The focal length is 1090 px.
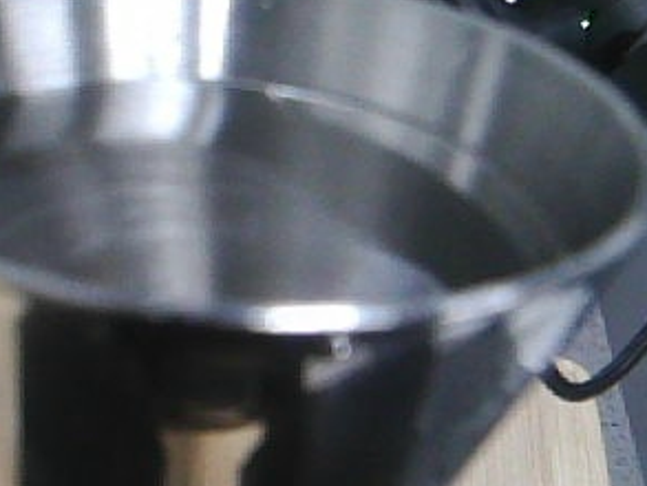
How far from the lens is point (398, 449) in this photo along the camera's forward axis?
6.1 centimetres

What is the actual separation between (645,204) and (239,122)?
3.9 cm

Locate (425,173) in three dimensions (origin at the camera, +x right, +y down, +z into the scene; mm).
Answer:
(9, -6, 103)

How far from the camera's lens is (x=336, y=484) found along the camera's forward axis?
61 millimetres

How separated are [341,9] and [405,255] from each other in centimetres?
2.3

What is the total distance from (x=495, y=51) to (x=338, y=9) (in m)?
0.015

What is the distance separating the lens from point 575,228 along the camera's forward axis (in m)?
0.091

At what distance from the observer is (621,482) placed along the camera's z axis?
326mm

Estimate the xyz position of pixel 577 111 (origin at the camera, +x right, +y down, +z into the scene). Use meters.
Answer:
(0.020, -0.011, 0.092)

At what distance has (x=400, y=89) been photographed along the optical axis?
102mm

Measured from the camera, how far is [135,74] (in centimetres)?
10.0

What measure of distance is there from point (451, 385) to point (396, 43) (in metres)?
0.049

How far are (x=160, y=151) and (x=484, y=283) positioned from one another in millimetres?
31

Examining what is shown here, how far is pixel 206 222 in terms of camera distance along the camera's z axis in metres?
0.099

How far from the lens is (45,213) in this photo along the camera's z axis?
0.092 meters

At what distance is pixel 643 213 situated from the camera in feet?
0.254

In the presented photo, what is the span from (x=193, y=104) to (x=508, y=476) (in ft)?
0.709

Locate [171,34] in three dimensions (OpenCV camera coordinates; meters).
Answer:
(-0.014, -0.019, 0.100)
